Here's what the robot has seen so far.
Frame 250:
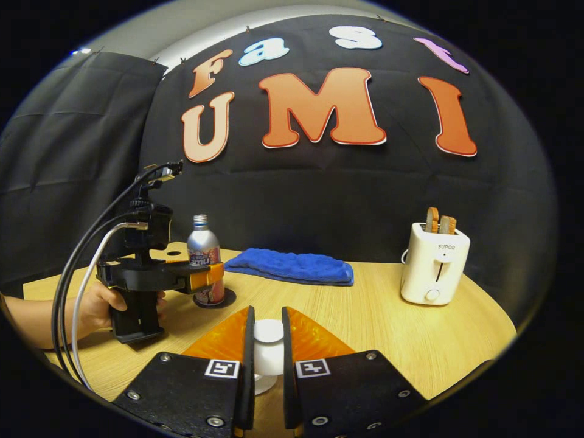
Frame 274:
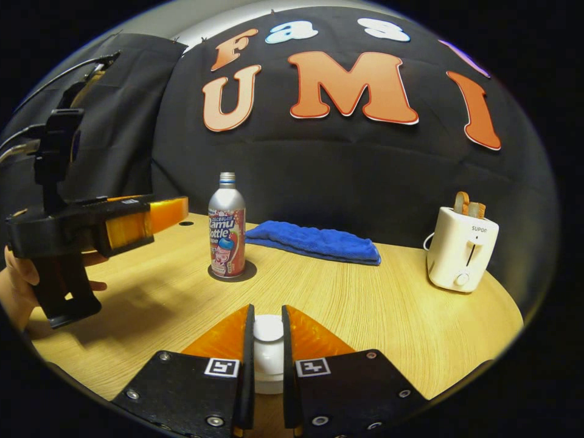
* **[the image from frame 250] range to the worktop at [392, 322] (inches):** 10
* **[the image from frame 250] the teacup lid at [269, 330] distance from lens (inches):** 4
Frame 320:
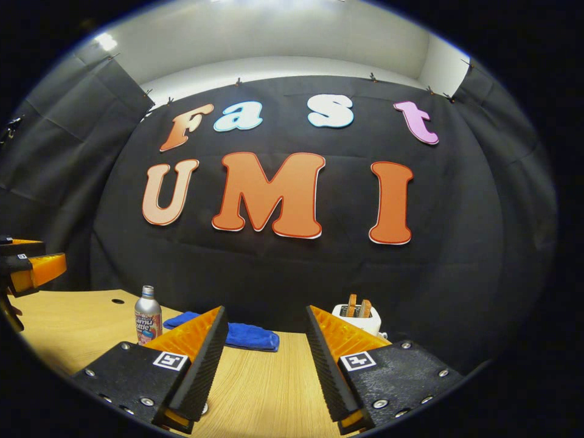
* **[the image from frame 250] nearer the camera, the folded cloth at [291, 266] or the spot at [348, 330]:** spot at [348, 330]
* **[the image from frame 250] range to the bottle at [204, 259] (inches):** 12
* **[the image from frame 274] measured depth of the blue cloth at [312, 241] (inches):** 18
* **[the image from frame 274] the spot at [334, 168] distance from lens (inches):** 20
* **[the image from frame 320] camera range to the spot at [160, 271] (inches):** 24
